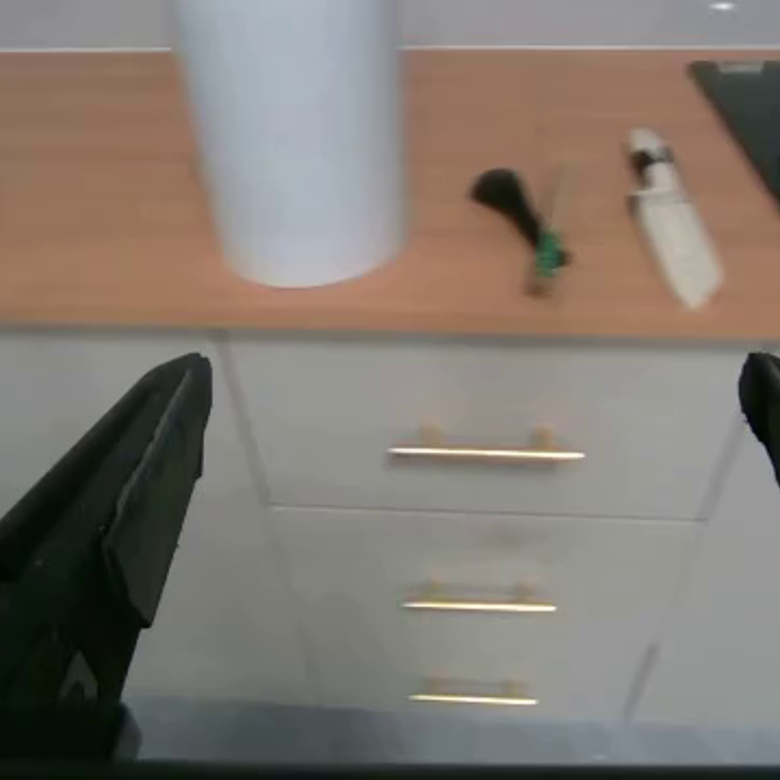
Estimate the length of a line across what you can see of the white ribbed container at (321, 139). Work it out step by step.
Actual size ≈ 12.2 cm
Edges: (200, 145), (401, 136)
Apparent size = √((401 − 200)² + (145 − 136)²) = 201 px
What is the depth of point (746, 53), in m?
0.78
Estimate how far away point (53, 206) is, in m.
0.55
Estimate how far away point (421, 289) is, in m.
0.45
